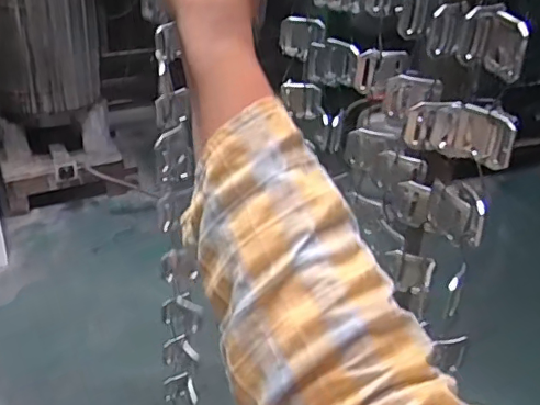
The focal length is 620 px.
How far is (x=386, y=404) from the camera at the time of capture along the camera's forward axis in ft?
0.947

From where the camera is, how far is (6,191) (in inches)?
100.46

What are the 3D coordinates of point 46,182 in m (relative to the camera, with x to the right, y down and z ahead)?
(-0.944, -0.084, 2.559)

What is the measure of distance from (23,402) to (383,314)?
5.522 ft

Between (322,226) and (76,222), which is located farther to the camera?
(76,222)

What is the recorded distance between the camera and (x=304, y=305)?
304 millimetres

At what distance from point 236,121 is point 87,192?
8.160 ft

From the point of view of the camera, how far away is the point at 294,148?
12.85 inches

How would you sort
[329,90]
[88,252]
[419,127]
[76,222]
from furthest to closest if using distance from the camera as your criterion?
[76,222] > [88,252] > [329,90] > [419,127]

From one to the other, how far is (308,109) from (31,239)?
2231mm

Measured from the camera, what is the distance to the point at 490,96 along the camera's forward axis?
8.513 ft

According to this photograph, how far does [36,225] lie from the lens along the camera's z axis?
2574 mm

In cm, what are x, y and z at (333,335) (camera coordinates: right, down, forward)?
(3.0, 6.3, 29.8)

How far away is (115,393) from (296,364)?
5.117ft

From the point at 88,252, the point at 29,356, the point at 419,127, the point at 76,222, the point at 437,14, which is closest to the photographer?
the point at 437,14

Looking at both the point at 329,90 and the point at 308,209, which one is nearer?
the point at 308,209

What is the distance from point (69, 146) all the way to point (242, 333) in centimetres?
241.3

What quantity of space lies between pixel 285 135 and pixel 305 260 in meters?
0.065

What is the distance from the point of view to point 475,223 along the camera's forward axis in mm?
368

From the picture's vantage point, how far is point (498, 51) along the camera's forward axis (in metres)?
0.328

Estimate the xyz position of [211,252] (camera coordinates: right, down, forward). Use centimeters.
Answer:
(-3.1, 2.7, 32.8)

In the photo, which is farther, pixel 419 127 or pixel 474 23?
pixel 419 127

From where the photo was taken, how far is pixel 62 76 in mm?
2409
